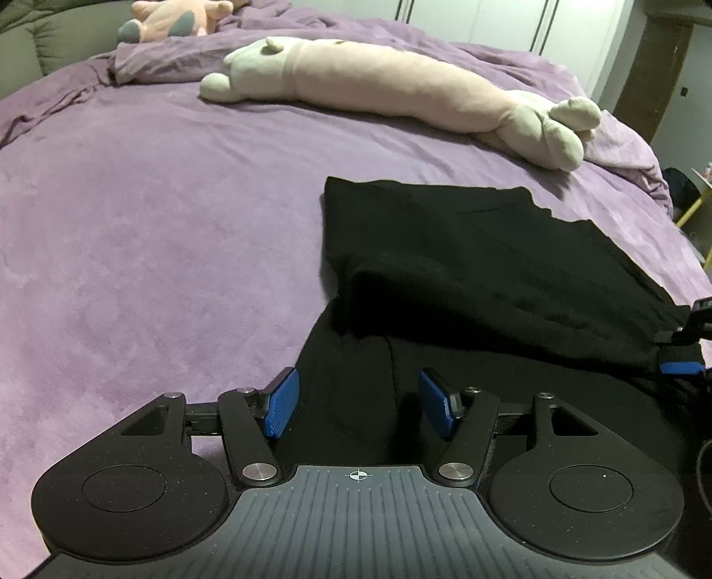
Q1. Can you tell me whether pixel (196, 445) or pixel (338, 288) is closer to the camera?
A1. pixel (196, 445)

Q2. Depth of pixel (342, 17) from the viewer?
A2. roughly 75.4 centimetres

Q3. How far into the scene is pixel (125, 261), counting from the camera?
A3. roughly 20.3 centimetres

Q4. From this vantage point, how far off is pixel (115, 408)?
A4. roughly 13.5 centimetres

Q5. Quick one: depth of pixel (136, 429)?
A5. roughly 7.3 centimetres

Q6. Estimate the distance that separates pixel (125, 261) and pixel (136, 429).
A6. roughly 18.1 centimetres

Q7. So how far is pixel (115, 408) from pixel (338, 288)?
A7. roughly 15.8 centimetres

